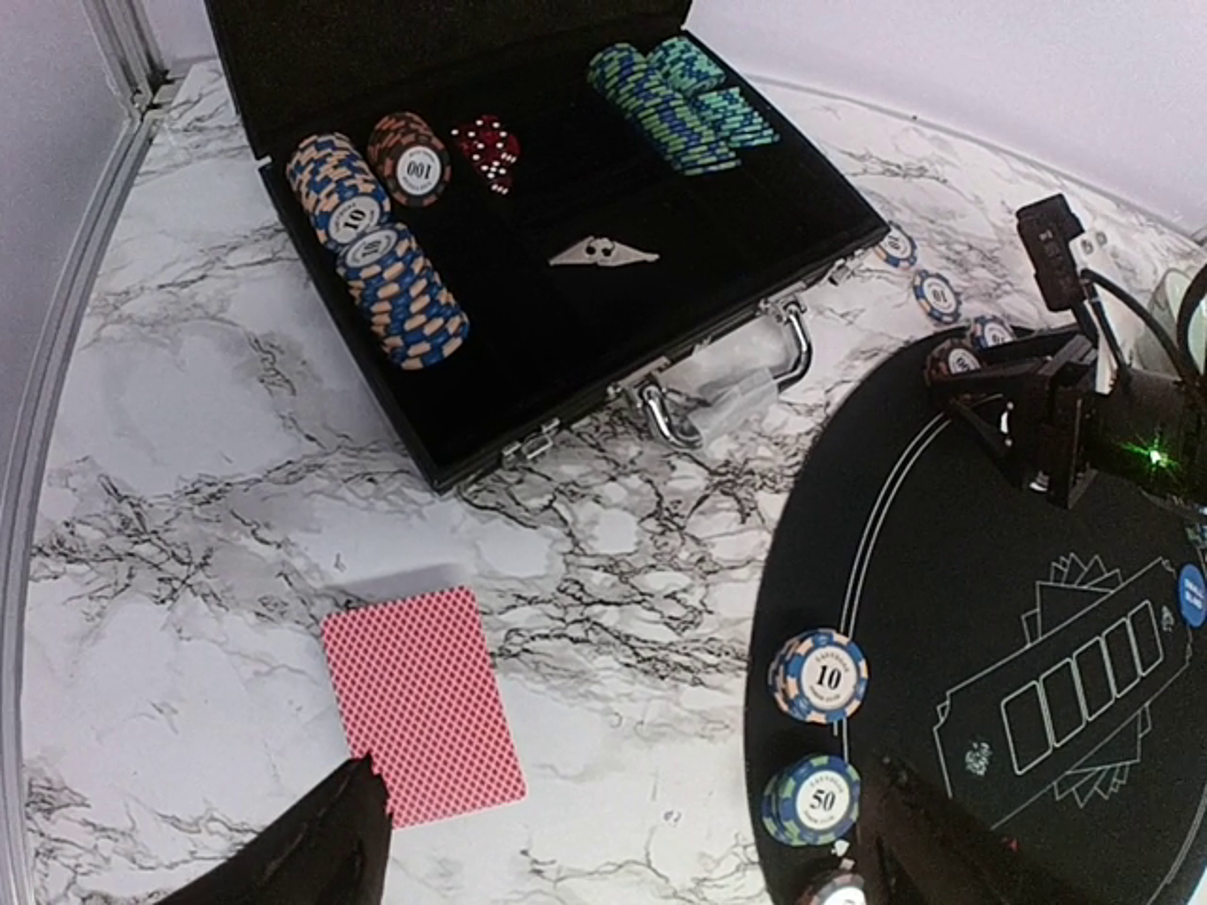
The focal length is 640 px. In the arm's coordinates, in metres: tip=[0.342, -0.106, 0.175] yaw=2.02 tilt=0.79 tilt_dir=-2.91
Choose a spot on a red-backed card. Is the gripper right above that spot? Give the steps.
Red-backed card: pixel (421, 707)
Going straight down, the gripper lands at: (539, 725)
Gap right in the image ≈ -0.047 m
Gap up in the image ≈ 0.007 m
Image right, in the arm's axes = (cos(yaw), sin(yaw)) = (cos(2.02), sin(2.02)) = (-0.434, 0.901)
Image up, in the arm's axes = (-sin(yaw), cos(yaw)) = (-0.901, -0.434)
Move = gap right × image right + gap up × image up = -0.047 × (-0.434, 0.901) + 0.007 × (-0.901, -0.434) = (0.014, -0.045) m
Goal = tip + move = (0.342, -0.106) + (0.014, -0.045) = (0.356, -0.151) m
Length of the move = √(0.014² + (-0.045)²) = 0.047 m
Lined up (within 0.02 m)? 0.047 ≥ 0.02, so no
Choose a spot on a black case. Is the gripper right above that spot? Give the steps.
Black case: pixel (559, 334)
Going straight down, the gripper lands at: (539, 725)
Gap right in the image ≈ 0.005 m
Gap up in the image ≈ 0.170 m
Image right, in the arm's axes = (cos(yaw), sin(yaw)) = (cos(2.02), sin(2.02)) = (-0.434, 0.901)
Image up, in the arm's axes = (-sin(yaw), cos(yaw)) = (-0.901, -0.434)
Move = gap right × image right + gap up × image up = 0.005 × (-0.434, 0.901) + 0.170 × (-0.901, -0.434) = (-0.155, -0.069) m
Goal = tip + move = (0.342, -0.106) + (-0.155, -0.069) = (0.187, -0.175) m
Length of the move = √((-0.155)² + (-0.069)²) = 0.170 m
Lined up (within 0.02 m)? 0.170 ≥ 0.02, so no
